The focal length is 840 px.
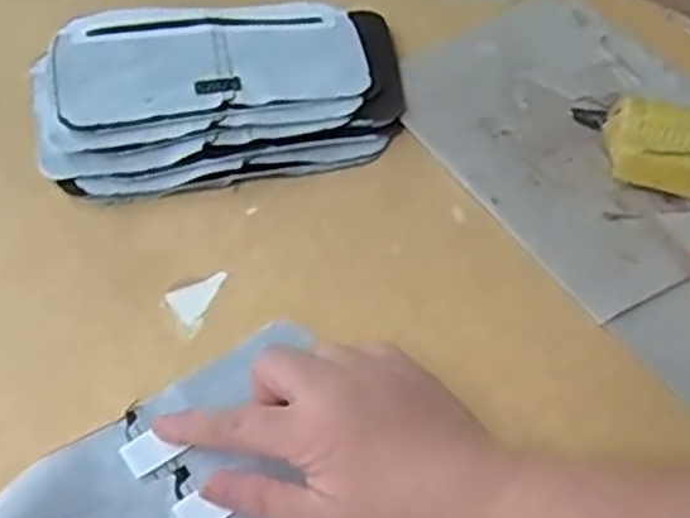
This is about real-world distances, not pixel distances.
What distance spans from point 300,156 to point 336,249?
0.070m

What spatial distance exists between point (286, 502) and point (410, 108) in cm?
28.2

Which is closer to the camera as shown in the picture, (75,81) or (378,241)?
(378,241)

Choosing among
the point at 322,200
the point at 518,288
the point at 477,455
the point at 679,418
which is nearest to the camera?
the point at 477,455

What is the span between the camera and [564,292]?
0.460 meters

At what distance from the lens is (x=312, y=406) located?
1.229 ft

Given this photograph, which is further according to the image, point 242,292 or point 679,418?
point 242,292

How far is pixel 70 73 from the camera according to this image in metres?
0.544

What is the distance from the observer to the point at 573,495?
341 millimetres

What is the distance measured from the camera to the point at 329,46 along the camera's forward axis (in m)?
0.565

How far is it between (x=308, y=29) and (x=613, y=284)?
10.63 inches

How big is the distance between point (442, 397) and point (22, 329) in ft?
0.731

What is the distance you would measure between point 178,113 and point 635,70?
30.6 cm

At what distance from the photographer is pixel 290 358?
0.396 m

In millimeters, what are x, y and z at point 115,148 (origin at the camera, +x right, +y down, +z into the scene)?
(-139, -67, 511)

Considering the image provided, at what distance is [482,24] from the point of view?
0.597 meters

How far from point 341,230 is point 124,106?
0.520ft

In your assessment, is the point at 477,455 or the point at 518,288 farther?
the point at 518,288

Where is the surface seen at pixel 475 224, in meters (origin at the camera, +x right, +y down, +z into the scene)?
(0.076, -0.020, 0.491)

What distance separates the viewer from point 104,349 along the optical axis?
1.440ft

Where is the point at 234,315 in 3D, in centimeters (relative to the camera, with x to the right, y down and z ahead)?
(-6.0, 3.0, 45.7)

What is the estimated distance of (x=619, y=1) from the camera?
61.3 centimetres

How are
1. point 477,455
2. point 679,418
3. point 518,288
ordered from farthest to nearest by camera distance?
point 518,288 > point 679,418 > point 477,455
